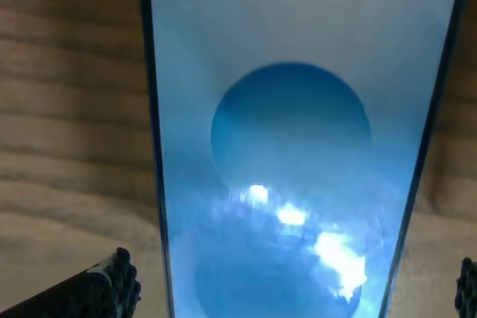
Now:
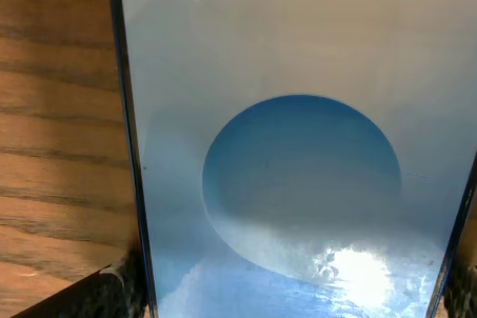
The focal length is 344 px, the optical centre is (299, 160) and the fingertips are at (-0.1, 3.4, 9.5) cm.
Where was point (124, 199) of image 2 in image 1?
[144, 156]
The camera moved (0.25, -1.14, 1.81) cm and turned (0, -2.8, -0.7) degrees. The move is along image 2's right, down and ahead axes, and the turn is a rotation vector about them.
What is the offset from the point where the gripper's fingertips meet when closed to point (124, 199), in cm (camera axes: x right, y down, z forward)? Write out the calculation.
Same point in image 1: (144, 156)
Lens distortion: small
With the camera's turn undone = (144, 156) rotated by (0, 2.8, 0.7) degrees = (164, 154)
Disparity in y = 154 - 199 = -45 px
Pixels from centre = 154 - 160 = -6 px
Depth = (focal length · move down - pixels from centre · move ahead) / disparity = (344 · (-1.14) - (-6) · 1.81) / (-45) = (-392.16 - (-10.86)) / (-45) = -381.3 / (-45) = 8.5 cm
Right of the camera = (x - centre x) · depth / focal length = (124 - 299) · 8.5 / 344 = -4.3 cm
Down from the camera = (y - centre y) · depth / focal length = (199 - 160) · 8.5 / 344 = 1.0 cm
From the fingertips = (right, down, depth) - fingertips = (-4.3, 1.0, 8.5) - (-0.1, 3.4, 9.5) = (-4.2, -2.4, -1.0) cm
Would closing now pinch that exact spot? no
